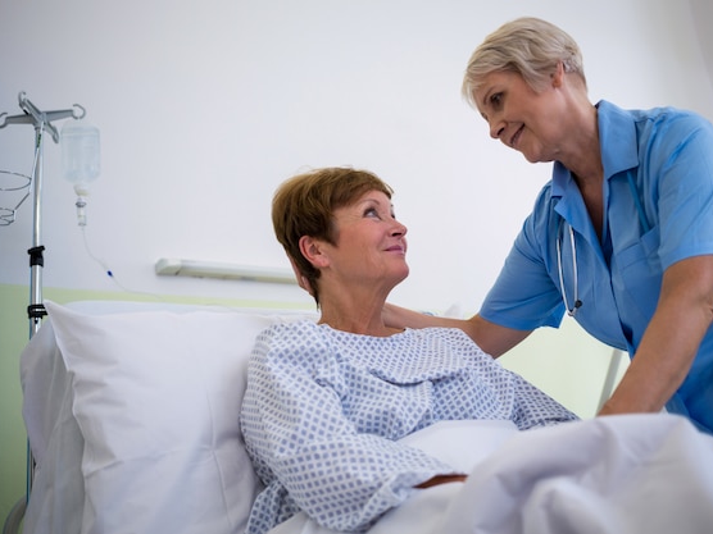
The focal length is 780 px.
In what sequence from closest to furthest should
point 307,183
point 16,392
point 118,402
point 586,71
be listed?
point 118,402 → point 307,183 → point 16,392 → point 586,71

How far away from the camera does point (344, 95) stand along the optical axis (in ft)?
9.07

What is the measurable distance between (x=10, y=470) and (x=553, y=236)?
1.52 meters

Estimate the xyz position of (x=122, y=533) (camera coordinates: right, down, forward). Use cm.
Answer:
(-37, 42, 124)

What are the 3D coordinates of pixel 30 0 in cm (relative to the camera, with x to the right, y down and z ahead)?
(-97, -79, 234)

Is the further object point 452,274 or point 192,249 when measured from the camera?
point 452,274

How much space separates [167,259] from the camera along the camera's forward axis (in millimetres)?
2281

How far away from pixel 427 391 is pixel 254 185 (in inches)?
51.1

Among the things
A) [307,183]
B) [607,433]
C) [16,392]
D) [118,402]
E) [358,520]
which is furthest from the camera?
[16,392]

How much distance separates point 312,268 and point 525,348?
1.42m

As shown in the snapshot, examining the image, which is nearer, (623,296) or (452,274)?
(623,296)

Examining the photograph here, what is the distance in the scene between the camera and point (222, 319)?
5.24 feet

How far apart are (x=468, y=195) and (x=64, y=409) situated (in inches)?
72.5

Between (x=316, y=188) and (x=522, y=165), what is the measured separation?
1628mm

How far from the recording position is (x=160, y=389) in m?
1.39

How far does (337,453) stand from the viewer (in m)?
1.10

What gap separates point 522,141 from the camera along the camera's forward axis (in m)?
1.60

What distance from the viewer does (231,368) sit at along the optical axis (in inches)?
58.6

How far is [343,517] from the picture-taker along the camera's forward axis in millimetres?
1054

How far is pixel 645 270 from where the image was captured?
4.77ft

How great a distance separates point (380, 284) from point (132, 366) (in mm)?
510

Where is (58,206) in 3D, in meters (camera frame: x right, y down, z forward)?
(-0.85, -0.17, 2.24)

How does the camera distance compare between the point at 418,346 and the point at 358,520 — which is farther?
the point at 418,346
